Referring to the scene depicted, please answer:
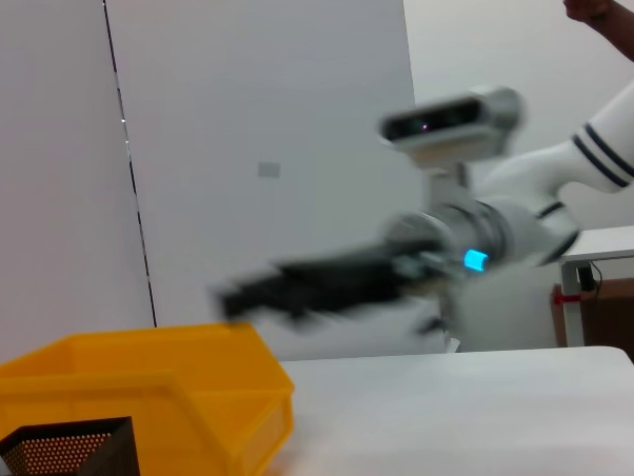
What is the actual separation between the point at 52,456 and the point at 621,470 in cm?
37.6

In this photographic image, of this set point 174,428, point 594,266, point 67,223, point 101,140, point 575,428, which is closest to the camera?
point 174,428

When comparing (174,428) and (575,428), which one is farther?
(575,428)

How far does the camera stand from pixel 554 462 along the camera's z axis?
0.477 m

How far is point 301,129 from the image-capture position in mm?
824

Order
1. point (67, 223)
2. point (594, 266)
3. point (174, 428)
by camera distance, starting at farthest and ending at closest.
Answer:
point (594, 266), point (67, 223), point (174, 428)

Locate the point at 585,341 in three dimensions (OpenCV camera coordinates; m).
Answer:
(0.832, 0.323, 2.025)

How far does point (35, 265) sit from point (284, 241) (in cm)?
30.5

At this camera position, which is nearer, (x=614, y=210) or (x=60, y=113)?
(x=60, y=113)

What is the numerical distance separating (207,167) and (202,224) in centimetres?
7.7

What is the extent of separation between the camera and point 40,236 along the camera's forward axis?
691 mm

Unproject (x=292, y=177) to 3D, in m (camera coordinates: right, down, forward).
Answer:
(-0.032, -0.079, 0.832)

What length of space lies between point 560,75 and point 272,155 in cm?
174.9

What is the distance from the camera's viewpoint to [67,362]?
57.2 centimetres

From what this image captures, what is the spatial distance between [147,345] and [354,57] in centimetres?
44.6

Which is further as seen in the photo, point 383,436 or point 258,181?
point 258,181

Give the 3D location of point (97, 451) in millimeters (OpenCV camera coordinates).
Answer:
(-110, 107, 324)

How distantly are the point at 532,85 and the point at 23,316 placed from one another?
6.672 feet

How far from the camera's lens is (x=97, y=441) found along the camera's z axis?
1.216 feet

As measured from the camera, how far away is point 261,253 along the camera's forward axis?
0.852 meters

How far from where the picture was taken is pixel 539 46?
2.259m

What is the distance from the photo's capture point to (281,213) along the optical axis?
33.08 inches

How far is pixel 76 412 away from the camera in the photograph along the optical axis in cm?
44.9
